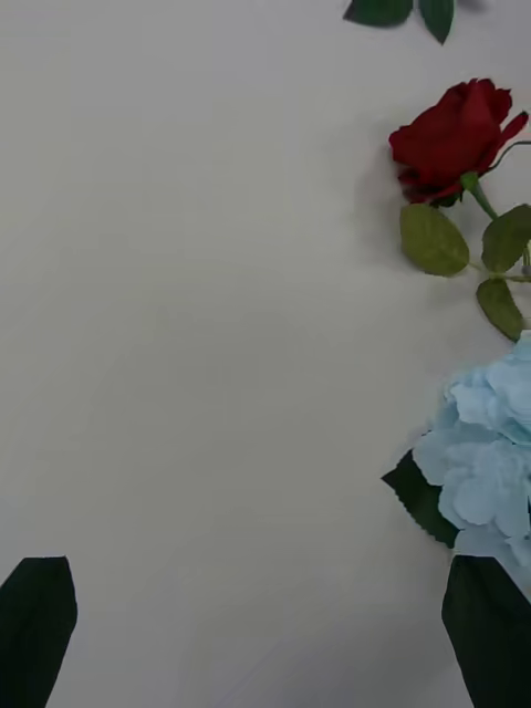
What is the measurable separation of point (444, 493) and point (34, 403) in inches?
9.50

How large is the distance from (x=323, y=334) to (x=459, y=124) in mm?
167

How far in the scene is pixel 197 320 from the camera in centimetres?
28.0

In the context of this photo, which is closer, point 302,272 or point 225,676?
point 225,676

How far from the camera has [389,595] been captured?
0.852ft

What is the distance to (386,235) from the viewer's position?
1.076ft

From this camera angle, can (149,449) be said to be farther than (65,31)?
No

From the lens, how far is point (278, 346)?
28.6 cm

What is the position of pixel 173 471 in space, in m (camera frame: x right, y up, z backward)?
(-0.052, -0.069, -0.253)

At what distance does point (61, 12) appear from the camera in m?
0.321

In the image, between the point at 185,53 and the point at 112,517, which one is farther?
the point at 185,53

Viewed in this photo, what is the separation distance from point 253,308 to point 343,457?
11.3 centimetres

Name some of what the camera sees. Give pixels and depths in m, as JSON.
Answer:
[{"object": "red flower", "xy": [456, 139], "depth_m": 0.291}]

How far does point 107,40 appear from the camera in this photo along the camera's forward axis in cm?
32.3

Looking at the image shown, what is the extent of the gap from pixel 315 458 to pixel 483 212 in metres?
0.249

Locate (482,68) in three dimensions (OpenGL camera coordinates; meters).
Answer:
(0.205, 0.268, -0.401)

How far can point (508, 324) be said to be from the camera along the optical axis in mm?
324

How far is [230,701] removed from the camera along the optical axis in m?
0.229
